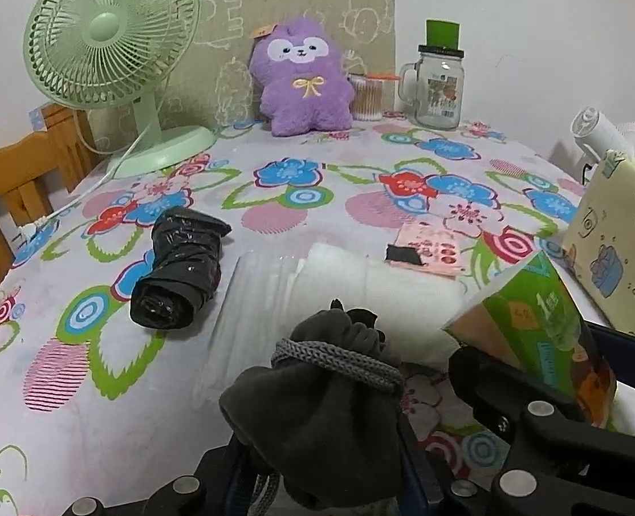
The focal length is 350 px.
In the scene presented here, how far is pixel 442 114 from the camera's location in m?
0.496

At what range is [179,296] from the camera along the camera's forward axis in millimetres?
164

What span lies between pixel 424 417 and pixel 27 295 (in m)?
0.316

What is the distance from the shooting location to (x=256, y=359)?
0.166 metres

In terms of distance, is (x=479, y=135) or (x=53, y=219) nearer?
(x=53, y=219)

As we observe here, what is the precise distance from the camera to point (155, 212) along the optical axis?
0.315 m

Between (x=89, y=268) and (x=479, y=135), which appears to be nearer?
(x=89, y=268)

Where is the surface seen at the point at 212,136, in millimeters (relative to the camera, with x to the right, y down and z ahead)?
(-156, -190, 498)

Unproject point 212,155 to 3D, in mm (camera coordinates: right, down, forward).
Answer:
(-136, -139, 438)

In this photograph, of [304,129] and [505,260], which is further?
[304,129]

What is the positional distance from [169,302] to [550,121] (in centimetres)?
89.0

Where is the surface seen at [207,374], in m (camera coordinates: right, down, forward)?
(-0.055, 0.056, 0.160)

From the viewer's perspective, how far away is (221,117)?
0.579m

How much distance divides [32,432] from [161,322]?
10.3 cm

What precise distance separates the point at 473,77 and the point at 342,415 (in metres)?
0.736

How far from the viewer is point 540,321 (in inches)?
3.69

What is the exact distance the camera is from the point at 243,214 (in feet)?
0.955

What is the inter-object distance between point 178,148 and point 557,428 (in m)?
0.493

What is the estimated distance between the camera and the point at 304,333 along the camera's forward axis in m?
0.101

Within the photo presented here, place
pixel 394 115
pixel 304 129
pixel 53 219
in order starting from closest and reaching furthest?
pixel 53 219 < pixel 304 129 < pixel 394 115

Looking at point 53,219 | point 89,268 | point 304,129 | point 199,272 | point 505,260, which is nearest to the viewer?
point 199,272

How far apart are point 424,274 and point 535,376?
9.3 centimetres

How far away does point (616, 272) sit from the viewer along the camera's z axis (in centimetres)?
16.2
